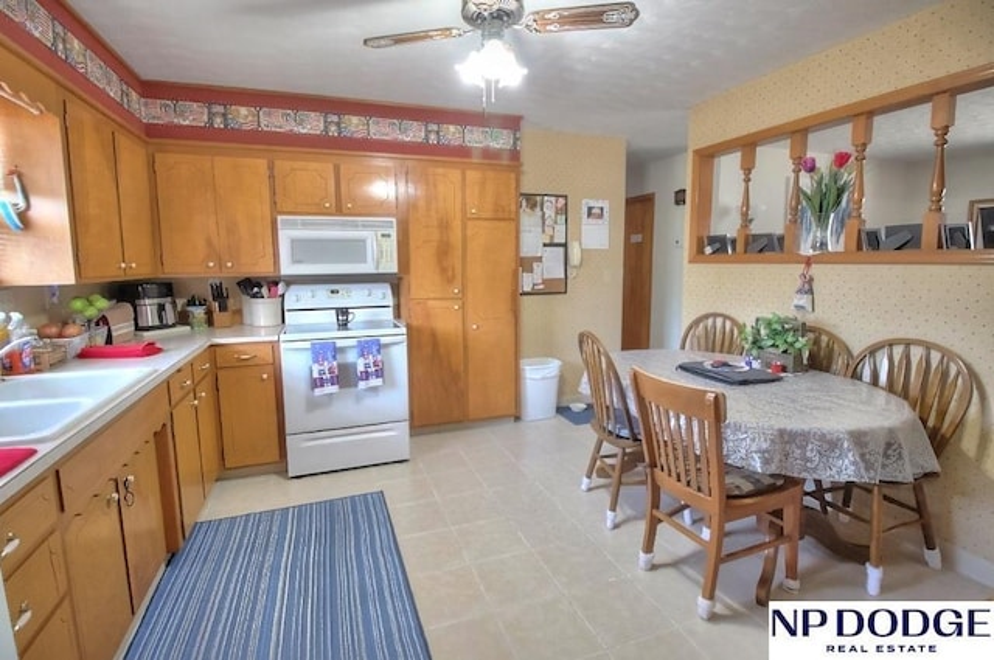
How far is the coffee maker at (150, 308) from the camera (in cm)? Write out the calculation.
Edge pixels: (116, 297), (174, 297)
Physical size ≈ 34.8 cm
Size in the image = 174 − 116 = 58 px
Focal length ≈ 500 px
Depth = focal length × physical size ÷ size in the image = 500 × 34.8 ÷ 58 = 300.0 cm
